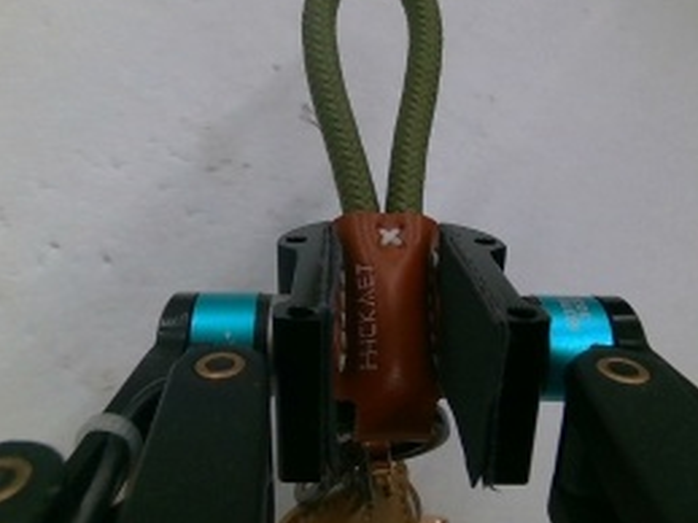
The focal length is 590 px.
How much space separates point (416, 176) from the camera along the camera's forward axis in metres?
0.105

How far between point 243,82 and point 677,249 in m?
0.147

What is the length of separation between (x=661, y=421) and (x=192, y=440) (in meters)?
0.049

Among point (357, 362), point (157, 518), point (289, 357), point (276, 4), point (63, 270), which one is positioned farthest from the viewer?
point (276, 4)

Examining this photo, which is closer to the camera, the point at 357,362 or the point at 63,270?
the point at 357,362

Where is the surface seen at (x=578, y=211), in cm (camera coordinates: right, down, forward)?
(7.2, -1.6, 18.6)

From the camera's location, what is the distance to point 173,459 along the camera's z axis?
2.18 inches

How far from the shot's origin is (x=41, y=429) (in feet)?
0.441

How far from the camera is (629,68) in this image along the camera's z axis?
0.213 m

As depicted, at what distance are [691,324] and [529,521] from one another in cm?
7.9

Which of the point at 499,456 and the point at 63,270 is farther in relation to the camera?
the point at 63,270

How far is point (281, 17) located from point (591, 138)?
0.367 ft

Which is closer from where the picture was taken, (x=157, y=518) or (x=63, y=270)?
(x=157, y=518)

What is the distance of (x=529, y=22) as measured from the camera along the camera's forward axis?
0.697 ft

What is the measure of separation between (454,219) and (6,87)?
0.453 ft

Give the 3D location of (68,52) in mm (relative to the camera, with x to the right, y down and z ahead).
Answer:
(-86, -64, 174)

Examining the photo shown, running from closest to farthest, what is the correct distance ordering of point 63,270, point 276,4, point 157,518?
1. point 157,518
2. point 63,270
3. point 276,4

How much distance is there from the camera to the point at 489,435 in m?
0.079

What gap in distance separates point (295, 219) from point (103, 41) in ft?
0.277

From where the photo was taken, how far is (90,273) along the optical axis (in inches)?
5.91

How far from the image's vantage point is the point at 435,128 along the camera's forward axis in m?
0.187

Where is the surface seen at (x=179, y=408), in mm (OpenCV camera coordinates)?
(-18, 16, 62)

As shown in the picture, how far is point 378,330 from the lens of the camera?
97mm
